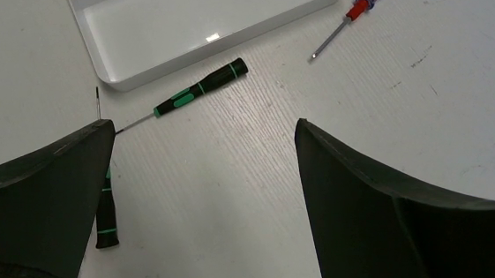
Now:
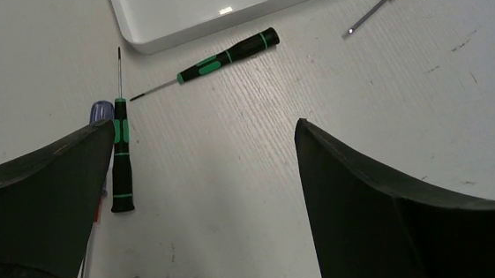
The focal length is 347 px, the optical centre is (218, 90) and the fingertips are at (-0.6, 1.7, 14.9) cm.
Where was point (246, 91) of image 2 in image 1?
[220, 120]
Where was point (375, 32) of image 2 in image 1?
[338, 54]
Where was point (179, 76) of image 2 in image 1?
[155, 110]
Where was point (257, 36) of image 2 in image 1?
[226, 67]
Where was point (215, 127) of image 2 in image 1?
[193, 156]
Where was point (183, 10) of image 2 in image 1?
[157, 47]
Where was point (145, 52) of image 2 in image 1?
[122, 90]
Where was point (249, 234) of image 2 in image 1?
[233, 259]
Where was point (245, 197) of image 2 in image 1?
[227, 222]
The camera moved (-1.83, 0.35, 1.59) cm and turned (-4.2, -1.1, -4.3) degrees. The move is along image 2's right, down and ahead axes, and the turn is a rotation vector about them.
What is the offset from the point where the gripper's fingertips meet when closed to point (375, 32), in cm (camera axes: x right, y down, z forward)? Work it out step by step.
In image 1: (338, 54)
Lens distortion: small
Without the rotation = (338, 54) rotated by (4.2, 1.1, 4.3) degrees = (350, 37)
Disparity in x = 350 - 375 = -25 px
Pixels from centre = 350 - 218 = 132 px
Depth = (focal length * move right - pixels from centre * move ahead) / disparity = (347 * (-1.83) - 132 * 1.59) / (-25) = (-635.01 - 209.88) / (-25) = -844.89 / (-25) = 33.8 cm
Right of the camera ~ 15.4 cm
Down from the camera ~ -5.8 cm
Offset = (right, down, depth) - fingertips = (15.4, -5.8, 33.8) - (-0.6, 1.7, 14.9) = (16.0, -7.5, 18.9) cm
Between the fingers? no
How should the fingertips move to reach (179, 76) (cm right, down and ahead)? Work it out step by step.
In image 1: (155, 110)
Lens distortion: small
Without the rotation = (155, 110) rotated by (4.2, 1.1, 4.3) degrees = (162, 80)
Disparity in x = 162 - 179 = -17 px
Pixels from centre = 162 - 218 = -56 px
Depth = (focal length * move right - pixels from centre * move ahead) / disparity = (347 * (-1.83) - (-56) * 1.59) / (-17) = (-635.01 - (-89.04)) / (-17) = -545.97 / (-17) = 32.1 cm
Right of the camera = (x - centre x) * depth / focal length = (179 - 218) * 32.1 / 347 = -3.6 cm
Down from the camera = (y - centre y) * depth / focal length = (76 - 90) * 32.1 / 347 = -1.3 cm
Offset = (right, down, depth) - fingertips = (-3.6, -1.3, 32.1) - (-0.6, 1.7, 14.9) = (-3.0, -3.0, 17.2) cm
Between the fingers? no
